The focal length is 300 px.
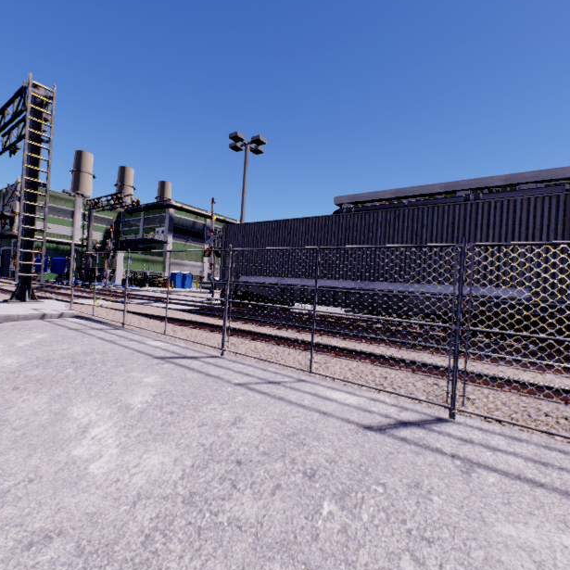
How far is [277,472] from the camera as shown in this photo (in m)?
2.50

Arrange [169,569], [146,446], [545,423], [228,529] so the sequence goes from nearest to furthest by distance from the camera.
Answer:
[169,569] → [228,529] → [146,446] → [545,423]

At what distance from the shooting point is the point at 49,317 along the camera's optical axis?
32.1 feet

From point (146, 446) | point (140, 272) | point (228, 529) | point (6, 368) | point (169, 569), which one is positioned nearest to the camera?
point (169, 569)

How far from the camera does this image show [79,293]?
2250 cm

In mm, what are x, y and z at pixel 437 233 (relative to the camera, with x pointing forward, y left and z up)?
(8787, -4532, 1548)

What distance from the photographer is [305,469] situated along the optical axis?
98.3 inches

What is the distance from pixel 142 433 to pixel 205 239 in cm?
5682

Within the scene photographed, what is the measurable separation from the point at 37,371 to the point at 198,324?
12.4 feet

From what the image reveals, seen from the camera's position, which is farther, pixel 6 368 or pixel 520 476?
pixel 6 368

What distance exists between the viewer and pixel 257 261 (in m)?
12.9

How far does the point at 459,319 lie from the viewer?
3655 mm

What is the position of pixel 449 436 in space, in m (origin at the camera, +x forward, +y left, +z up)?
(3.23, -1.81, -1.66)

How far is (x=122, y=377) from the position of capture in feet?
14.6

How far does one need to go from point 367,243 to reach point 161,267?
1843 inches

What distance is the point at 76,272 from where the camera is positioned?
52.6 metres

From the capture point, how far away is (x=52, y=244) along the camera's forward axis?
2013 inches

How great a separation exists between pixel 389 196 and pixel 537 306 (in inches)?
829

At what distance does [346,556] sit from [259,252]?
11.5 m

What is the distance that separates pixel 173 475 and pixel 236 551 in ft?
3.03

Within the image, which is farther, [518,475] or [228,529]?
[518,475]

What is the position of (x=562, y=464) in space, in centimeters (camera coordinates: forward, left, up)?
(279, -263, -171)

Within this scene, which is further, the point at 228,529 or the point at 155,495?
the point at 155,495
